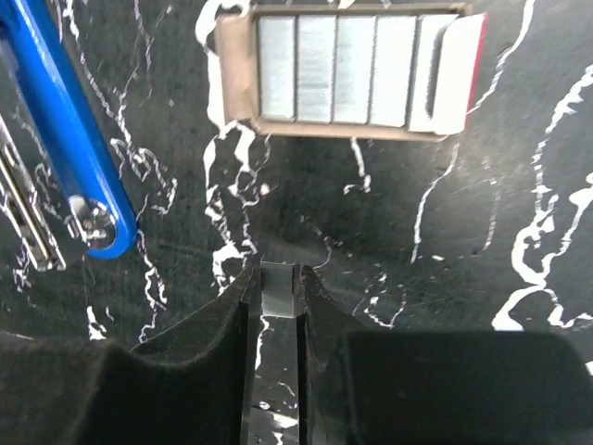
Question: Estimate depth: the point at (283, 44).
Answer: 13.9 centimetres.

Question: If I'm looking through this camera, how far away is the point at (277, 275)?
Answer: 15.2 centimetres.

Question: How far is the point at (434, 280) located from the point at (119, 306)?
Answer: 16.7 centimetres.

Question: Camera-to-point at (27, 109) range?
Answer: 15.1 centimetres.

Question: The point at (266, 282) or the point at (119, 306), farther from camera?
Answer: The point at (119, 306).

